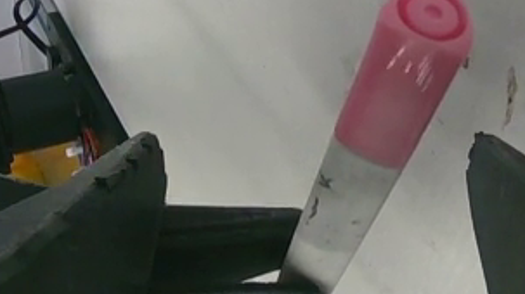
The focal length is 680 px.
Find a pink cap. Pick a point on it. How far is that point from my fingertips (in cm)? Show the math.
Where the fingertips would meet: at (316, 147), depth ≈ 14.9 cm
Pink cap: at (421, 37), depth ≈ 8.7 cm
Ahead = object depth − fingertip depth = 8.7 − 14.9 = -6.2 cm
Right of the fingertips ≈ 1.4 cm
Down from the fingertips ≈ -2.1 cm
Straight-line distance = √(ahead² + right² + down²) = √((-6.2)² + 1.4² + (-2.1)²) = 6.7 cm
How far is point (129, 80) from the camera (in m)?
0.447
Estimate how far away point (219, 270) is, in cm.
15.6
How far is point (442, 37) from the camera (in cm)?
8.8
